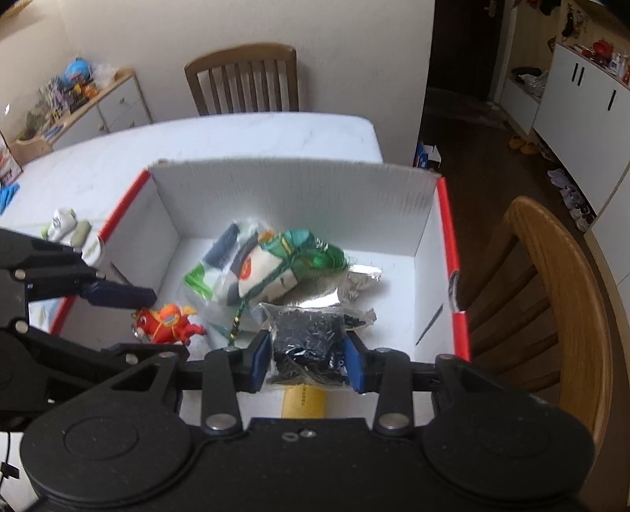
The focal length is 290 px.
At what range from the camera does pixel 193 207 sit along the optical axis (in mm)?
292

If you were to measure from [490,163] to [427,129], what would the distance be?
52.3 cm

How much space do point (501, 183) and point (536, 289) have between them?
79.8cm

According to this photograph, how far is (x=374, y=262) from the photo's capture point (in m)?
0.298

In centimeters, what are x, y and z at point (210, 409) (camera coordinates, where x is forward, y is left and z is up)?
(6.0, 2.3, -3.3)

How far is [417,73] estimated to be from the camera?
3.084 ft

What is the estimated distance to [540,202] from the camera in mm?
1398

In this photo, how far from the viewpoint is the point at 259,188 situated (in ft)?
0.858

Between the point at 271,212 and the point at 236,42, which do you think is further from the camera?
the point at 236,42

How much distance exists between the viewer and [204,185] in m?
0.266

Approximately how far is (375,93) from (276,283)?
1161 mm

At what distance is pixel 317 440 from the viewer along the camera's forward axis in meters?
0.052

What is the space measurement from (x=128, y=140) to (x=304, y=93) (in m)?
0.813

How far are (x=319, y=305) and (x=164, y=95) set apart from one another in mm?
1378

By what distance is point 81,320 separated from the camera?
7.21 inches

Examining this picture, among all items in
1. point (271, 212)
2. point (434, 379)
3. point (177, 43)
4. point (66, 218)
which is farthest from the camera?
point (177, 43)

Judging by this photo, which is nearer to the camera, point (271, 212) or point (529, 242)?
point (271, 212)

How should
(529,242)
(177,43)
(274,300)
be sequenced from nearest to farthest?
(274,300) → (529,242) → (177,43)

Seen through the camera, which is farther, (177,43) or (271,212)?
(177,43)

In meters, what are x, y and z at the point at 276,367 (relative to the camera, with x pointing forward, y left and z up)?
(0.135, 0.016, -0.047)

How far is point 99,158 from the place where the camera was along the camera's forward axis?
1.663 feet

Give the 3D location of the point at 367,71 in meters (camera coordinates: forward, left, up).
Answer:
(0.971, -0.237, 0.791)

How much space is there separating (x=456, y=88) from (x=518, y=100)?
0.644 metres
